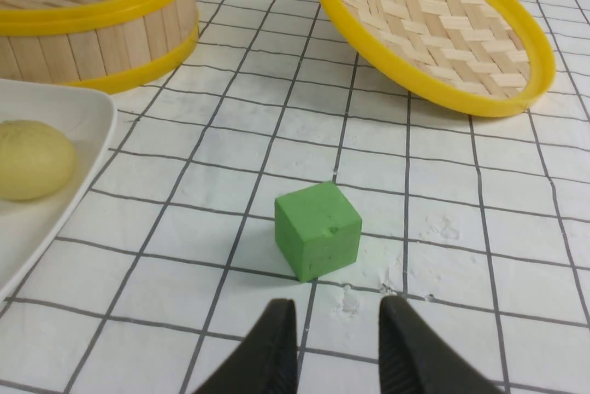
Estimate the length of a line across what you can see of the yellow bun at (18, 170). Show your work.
True size ≈ 4.5 cm
Edge pixels: (18, 120), (18, 201)
Size in pixels = 201 - 120 = 81 px
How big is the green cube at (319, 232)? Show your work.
True size ≈ 4.8 cm
Edge pixels: (302, 189), (335, 270)
Size in pixels = √((335 - 302)² + (270 - 189)²) = 87 px
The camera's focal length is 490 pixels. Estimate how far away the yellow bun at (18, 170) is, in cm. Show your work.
Depth = focal length · true size / size in pixels = 490 · 4.5 / 81 = 27.2 cm
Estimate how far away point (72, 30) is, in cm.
33.7
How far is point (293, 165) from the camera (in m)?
0.332
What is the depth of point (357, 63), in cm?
43.4
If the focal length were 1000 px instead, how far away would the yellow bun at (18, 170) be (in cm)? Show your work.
Depth = focal length · true size / size in pixels = 1000 · 4.5 / 81 = 55.6 cm
